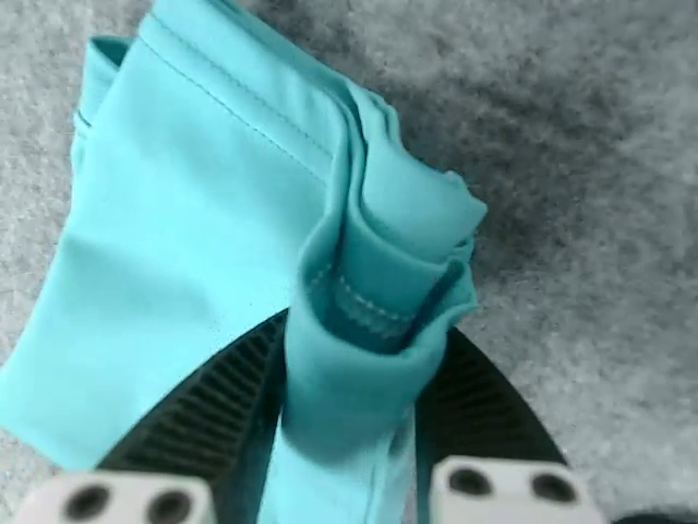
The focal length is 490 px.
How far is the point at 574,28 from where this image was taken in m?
0.11

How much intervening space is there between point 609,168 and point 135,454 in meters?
0.11

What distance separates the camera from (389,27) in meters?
0.13

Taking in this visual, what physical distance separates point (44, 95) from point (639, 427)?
240 mm

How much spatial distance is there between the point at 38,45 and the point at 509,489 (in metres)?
0.23

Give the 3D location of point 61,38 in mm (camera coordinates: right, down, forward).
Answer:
(-108, -83, 191)

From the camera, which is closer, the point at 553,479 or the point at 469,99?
the point at 553,479

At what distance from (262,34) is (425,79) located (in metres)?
0.04

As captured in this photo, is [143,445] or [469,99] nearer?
[143,445]

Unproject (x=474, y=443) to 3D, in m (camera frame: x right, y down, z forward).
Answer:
(0.023, 0.033, 0.086)

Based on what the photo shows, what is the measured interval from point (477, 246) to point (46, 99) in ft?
0.61

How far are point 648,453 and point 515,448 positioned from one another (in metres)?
0.06

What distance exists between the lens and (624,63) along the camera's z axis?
0.11m

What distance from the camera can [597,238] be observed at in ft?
0.38

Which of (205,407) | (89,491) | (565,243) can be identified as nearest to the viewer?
(89,491)

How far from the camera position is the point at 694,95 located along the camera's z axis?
0.330 feet

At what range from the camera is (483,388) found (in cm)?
10.0

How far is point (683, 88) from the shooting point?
3.99 inches

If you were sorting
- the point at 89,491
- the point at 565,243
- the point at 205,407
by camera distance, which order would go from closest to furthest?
the point at 89,491 → the point at 205,407 → the point at 565,243

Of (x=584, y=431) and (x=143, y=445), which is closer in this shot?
(x=143, y=445)

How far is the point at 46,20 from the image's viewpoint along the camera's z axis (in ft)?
0.63

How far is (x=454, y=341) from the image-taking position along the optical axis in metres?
0.12

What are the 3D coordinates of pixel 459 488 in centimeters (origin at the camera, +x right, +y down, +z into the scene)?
(1.8, 3.6, 7.8)
